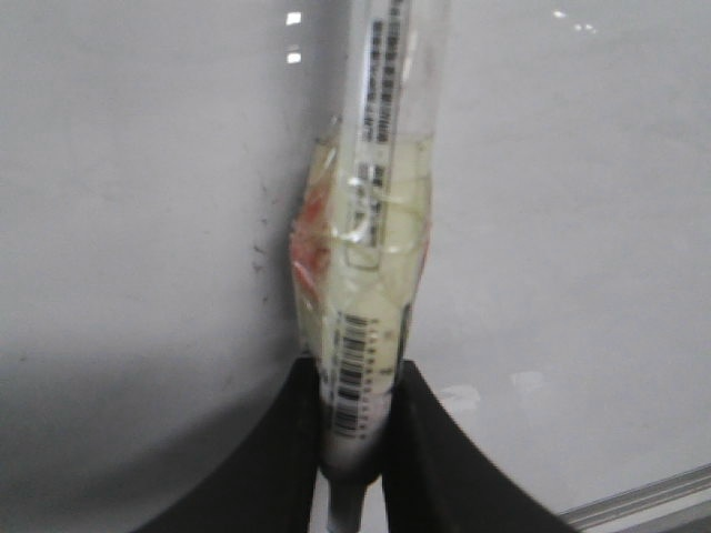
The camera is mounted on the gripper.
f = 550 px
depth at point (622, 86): 127 mm
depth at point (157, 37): 101 mm
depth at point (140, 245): 113 mm
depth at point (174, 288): 118 mm
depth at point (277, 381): 133 mm
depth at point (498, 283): 139 mm
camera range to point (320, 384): 100 mm
